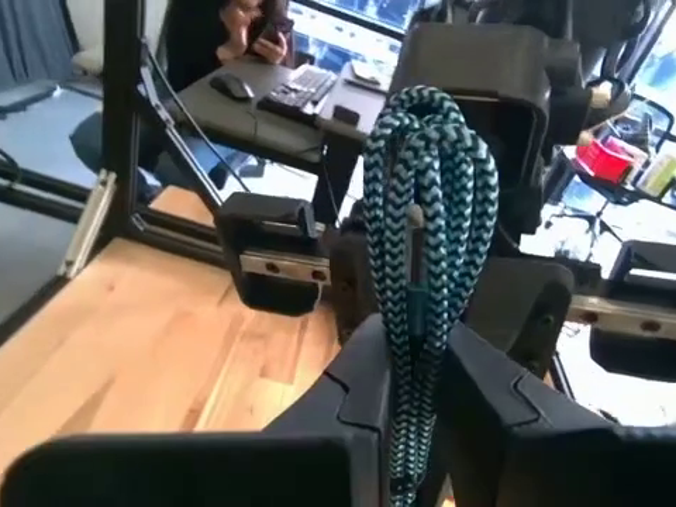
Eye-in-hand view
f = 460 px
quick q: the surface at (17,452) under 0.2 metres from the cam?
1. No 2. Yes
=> 1. No
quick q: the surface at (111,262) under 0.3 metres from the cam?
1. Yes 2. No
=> 2. No
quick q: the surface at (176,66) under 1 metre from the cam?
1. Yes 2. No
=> 2. No
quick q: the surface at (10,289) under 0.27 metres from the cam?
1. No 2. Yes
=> 1. No
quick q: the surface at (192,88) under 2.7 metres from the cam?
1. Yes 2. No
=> 1. Yes
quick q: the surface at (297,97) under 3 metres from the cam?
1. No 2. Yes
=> 2. Yes
